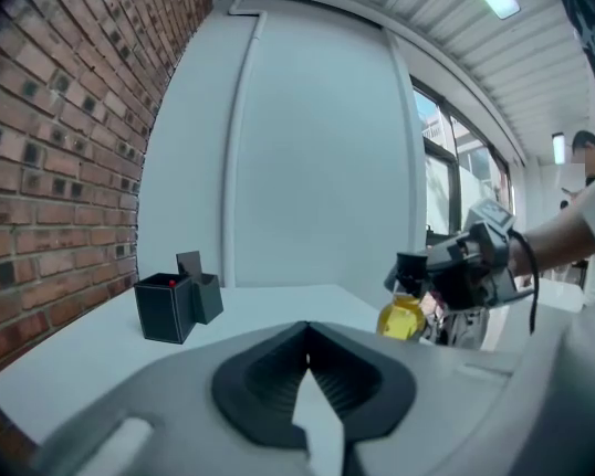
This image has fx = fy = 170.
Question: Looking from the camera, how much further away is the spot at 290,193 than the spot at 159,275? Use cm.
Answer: roughly 33.7 cm

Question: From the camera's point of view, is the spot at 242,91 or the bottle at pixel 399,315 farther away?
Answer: the spot at 242,91

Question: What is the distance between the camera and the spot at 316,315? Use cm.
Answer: roughly 40.8 cm

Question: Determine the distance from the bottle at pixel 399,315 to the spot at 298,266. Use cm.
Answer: roughly 51.1 cm

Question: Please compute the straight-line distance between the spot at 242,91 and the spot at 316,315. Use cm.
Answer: roughly 88.1 cm

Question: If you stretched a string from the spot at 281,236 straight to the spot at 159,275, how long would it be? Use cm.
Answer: roughly 42.0 cm

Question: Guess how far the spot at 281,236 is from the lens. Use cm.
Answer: roughly 63.1 cm

